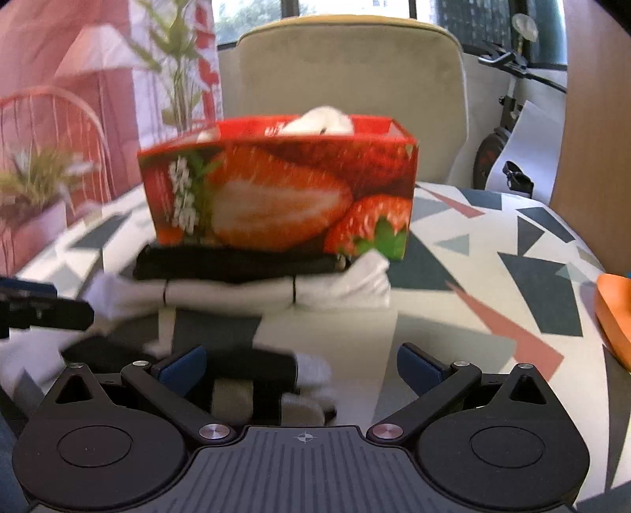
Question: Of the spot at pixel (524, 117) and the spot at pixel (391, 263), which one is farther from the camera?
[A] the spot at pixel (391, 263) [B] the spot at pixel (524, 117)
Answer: B

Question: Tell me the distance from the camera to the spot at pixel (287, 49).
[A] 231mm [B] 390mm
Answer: B

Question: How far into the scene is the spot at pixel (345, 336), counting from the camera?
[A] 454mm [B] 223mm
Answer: B

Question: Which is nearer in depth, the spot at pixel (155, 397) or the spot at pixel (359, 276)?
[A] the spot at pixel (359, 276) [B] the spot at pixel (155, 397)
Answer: B

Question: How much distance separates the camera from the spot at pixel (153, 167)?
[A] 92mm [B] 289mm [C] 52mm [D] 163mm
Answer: B

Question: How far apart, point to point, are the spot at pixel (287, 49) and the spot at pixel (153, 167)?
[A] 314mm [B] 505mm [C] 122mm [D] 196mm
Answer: A

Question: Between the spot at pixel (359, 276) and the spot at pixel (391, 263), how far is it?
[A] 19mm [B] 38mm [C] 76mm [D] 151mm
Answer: C

